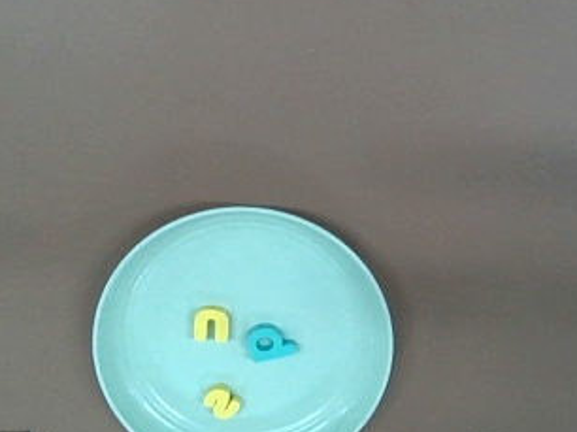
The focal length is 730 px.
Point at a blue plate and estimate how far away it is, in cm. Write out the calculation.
Position in the image: (264, 402)
Opposite edges: (93, 343), (391, 343)
Size in the image = 391 - 93 = 298 px
True size ≈ 19.7 cm
Depth = focal length · true size / size in the image = 730 · 19.7 / 298 = 48.3 cm
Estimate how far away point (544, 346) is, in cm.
50.8
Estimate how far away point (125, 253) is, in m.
0.490
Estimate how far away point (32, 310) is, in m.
0.500
